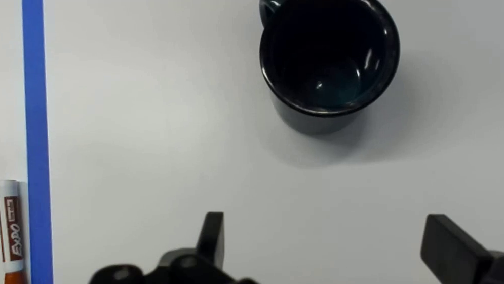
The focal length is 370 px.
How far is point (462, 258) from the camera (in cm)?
13.0
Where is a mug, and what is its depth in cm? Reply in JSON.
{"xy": [328, 39], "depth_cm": 34.0}
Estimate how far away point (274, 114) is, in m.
0.371
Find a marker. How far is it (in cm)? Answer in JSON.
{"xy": [9, 216], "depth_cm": 38.2}
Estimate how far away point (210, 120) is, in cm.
37.6
